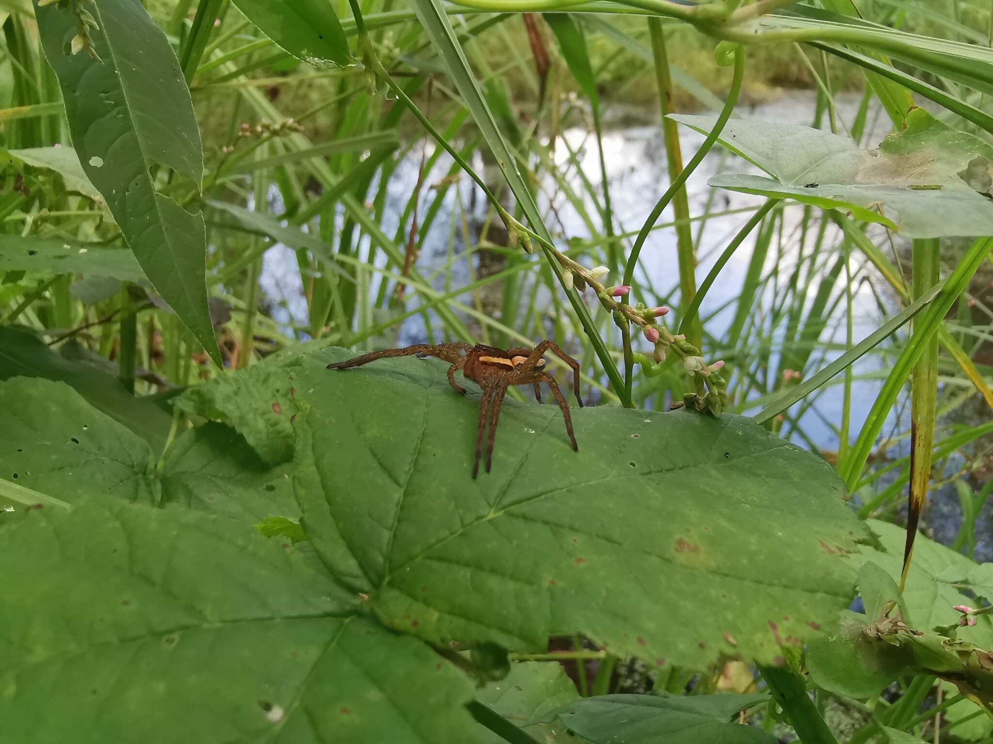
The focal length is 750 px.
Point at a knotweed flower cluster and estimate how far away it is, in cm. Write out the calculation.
Position in the image: (653, 334)
Endpoints: (556, 253), (727, 402)
Apparent size = sqrt((727 - 556)^2 + (402 - 253)^2) = 227 px
Physical size: about 3.5 cm
Distance from the camera = focal length * physical size / apparent size = 750 * 3.5 / 227 = 11.6 cm
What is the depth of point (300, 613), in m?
0.09
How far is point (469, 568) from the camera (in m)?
0.10
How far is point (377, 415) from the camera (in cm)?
11.6
